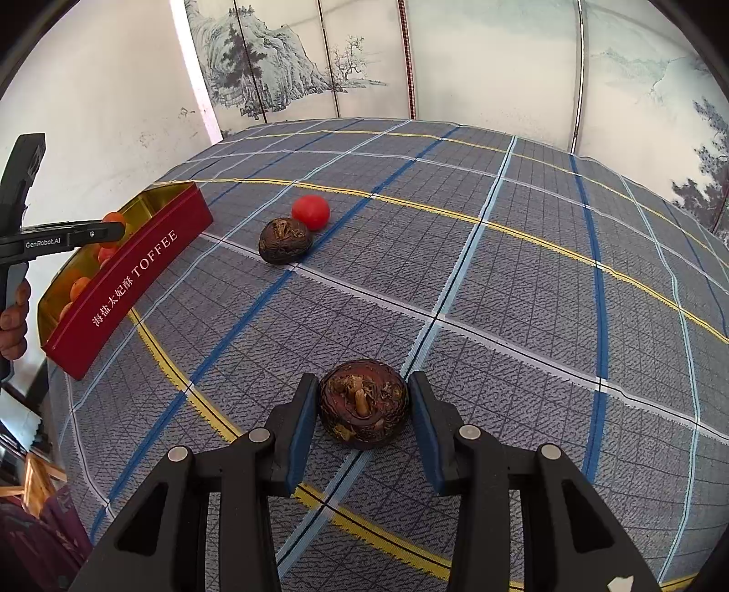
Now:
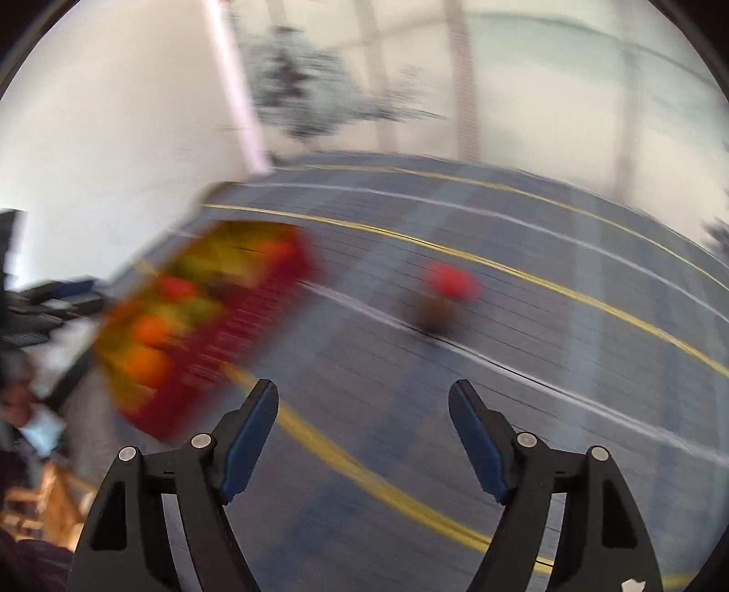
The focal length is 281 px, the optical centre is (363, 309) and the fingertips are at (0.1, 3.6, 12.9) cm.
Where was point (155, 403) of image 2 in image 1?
[65, 339]
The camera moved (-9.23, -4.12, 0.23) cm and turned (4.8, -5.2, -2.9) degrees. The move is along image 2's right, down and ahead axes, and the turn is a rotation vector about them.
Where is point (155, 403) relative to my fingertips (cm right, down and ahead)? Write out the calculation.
Match in image 1: (65, 339)
Lens distortion: too large to triangulate
Depth by eye ≈ 14.8 cm
Right of the camera ≈ -14.4 cm
Down from the camera ≈ 6.5 cm
Offset = (right, down, depth) - fingertips = (-14.4, 6.5, 14.8) - (0.1, 3.6, 12.9) = (-14.5, 2.9, 1.9) cm
Would the fingertips close on that exact spot? no
